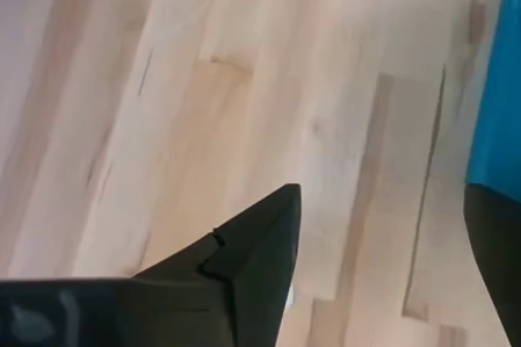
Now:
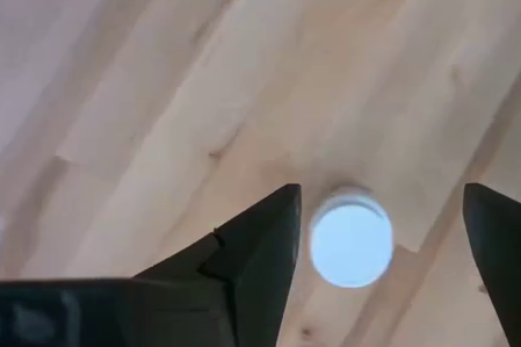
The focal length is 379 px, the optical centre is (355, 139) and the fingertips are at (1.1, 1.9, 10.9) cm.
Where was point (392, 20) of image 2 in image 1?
[247, 102]
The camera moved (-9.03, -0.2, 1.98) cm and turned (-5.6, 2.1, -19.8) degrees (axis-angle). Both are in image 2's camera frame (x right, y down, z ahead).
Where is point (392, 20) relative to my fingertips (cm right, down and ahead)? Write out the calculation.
Match in image 1: (247, 102)
Lens distortion: small
Without the rotation = (247, 102) rotated by (5.6, -2.1, 19.8) degrees = (256, 26)
Disparity in x = 256 − 392 = -136 px
Pixels from centre = 256 − 355 = -99 px
Depth = (focal length × move right − pixels from centre × move ahead) ÷ disparity = (379 × (-9.03) − (-99) × 1.98) ÷ (-136) = (-3422.37 − (-196.02)) ÷ (-136) = -3226.35 ÷ (-136) = 23.7 cm
Right of the camera = (x − centre x) × depth ÷ focal length = (392 − 355) × 23.7 ÷ 379 = 2.3 cm
Down from the camera = (y − centre y) × depth ÷ focal length = (20 − 139) × 23.7 ÷ 379 = -7.4 cm
Offset = (right, down, depth) − fingertips = (2.3, -7.4, 23.7) − (1.1, 1.9, 10.9) = (1.2, -9.3, 12.8) cm
Between the fingers? no
